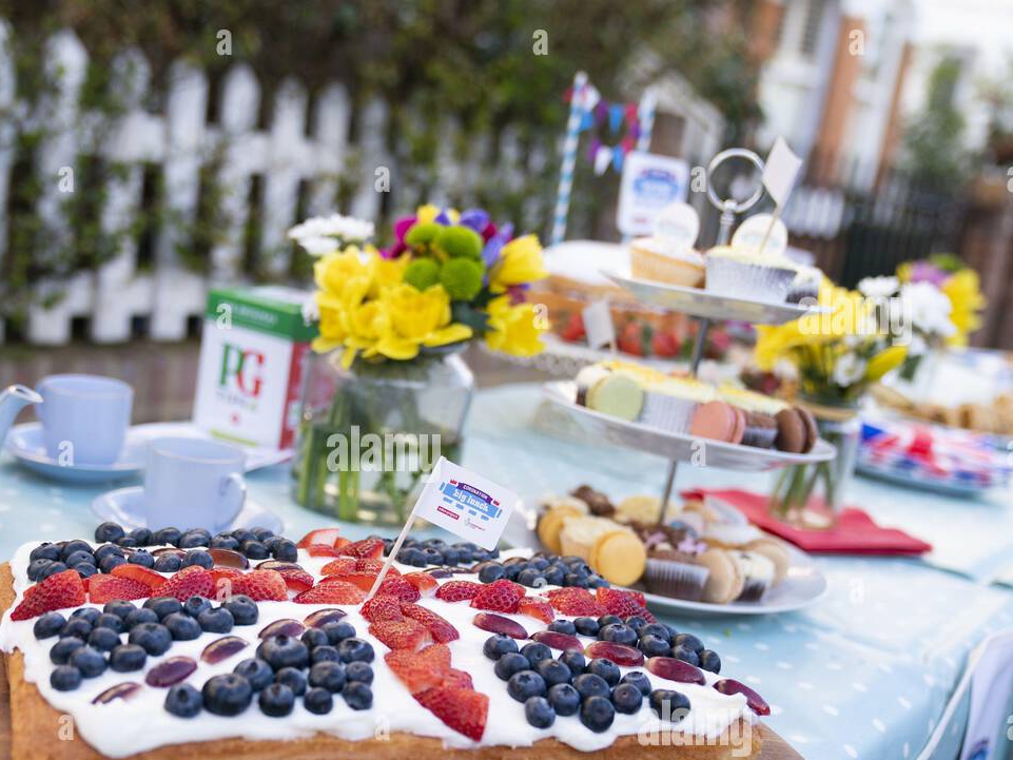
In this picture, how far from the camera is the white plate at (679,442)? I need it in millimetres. The depth is 1155 mm.
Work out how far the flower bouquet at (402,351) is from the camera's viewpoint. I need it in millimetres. Close to 1181 mm.
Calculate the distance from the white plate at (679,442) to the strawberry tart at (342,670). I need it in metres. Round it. Roughly 0.40 m in a straight line.
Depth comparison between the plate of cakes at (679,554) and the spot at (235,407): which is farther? My answer is the spot at (235,407).
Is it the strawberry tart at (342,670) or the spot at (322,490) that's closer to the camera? The strawberry tart at (342,670) is the nearer one.
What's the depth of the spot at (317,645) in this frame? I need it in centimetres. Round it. Roughly 87 cm from the viewpoint.
